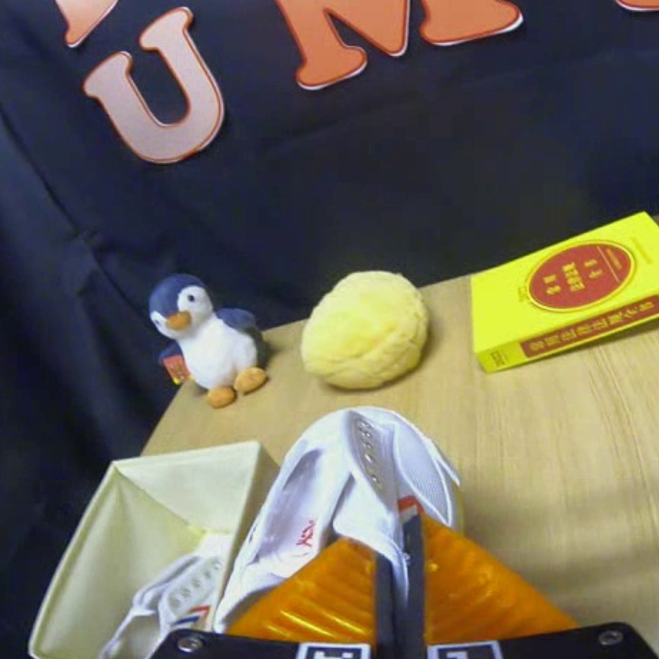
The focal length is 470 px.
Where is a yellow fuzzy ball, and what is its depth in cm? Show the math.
Pixel: (365, 330)
Endpoints: (302, 330), (429, 330)
Size in the image = 429 - 302 = 127 px
Actual size ≈ 15.3 cm
Depth = focal length × actual size / size in the image = 470 × 15.3 / 127 = 56.6 cm
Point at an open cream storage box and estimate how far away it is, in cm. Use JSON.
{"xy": [127, 525], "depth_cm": 34.2}
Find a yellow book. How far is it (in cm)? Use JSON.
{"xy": [581, 292], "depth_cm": 50.1}
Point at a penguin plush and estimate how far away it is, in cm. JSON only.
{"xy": [213, 340], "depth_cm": 65.6}
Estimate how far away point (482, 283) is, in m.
0.623
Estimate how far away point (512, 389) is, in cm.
49.4
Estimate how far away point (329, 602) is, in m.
0.092
